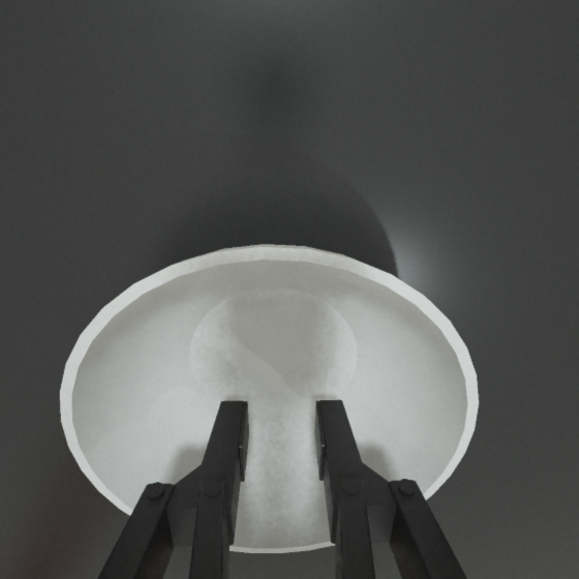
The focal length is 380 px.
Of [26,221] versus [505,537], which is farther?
[505,537]

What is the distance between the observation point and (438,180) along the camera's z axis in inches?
4.63

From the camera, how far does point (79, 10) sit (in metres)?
0.095

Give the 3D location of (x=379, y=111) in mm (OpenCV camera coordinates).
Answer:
(26, -51, 108)

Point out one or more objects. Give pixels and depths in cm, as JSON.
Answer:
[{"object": "bowl", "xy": [276, 363], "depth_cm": 14.3}]

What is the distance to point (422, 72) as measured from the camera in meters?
0.104

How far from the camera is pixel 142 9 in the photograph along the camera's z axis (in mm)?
96

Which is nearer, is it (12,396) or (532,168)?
(532,168)

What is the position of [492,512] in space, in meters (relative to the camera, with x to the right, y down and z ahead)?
(0.106, 0.116, 0.197)

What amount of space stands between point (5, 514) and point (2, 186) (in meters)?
0.167

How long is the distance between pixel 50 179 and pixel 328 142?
0.084 meters

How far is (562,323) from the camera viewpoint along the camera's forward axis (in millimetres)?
144

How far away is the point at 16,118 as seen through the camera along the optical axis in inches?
4.17

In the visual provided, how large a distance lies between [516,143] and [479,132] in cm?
1.2

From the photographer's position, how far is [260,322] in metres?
0.134

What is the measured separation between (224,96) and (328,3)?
0.035 m

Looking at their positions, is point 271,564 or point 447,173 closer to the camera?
point 447,173

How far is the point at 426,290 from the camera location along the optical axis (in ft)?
0.444
